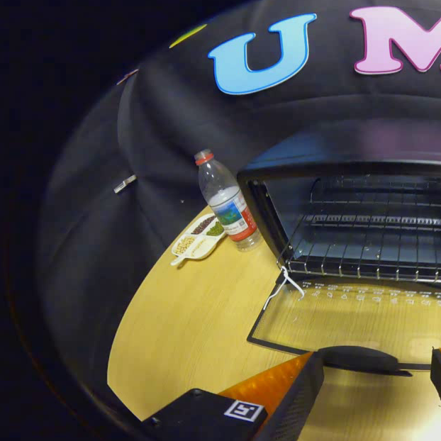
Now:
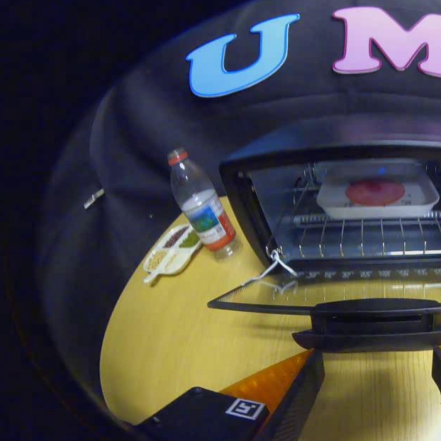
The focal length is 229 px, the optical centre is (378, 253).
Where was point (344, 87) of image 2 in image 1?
[366, 88]
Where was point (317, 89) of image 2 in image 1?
[340, 89]
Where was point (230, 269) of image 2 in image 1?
[250, 259]
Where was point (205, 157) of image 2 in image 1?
[232, 151]
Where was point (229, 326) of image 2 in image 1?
[244, 309]
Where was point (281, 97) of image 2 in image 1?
[306, 96]
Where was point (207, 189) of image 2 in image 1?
[232, 186]
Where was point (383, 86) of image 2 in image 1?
[405, 87]
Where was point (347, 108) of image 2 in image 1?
[371, 108]
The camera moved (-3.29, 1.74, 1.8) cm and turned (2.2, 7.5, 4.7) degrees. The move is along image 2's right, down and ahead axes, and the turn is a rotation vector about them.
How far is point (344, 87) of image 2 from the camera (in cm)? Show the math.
In image 1: (366, 88)
Lens distortion: too large to triangulate
Estimated depth ≈ 39.0 cm
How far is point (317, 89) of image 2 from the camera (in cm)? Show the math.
In image 1: (340, 89)
Lens distortion: too large to triangulate
Estimated depth ≈ 38.6 cm
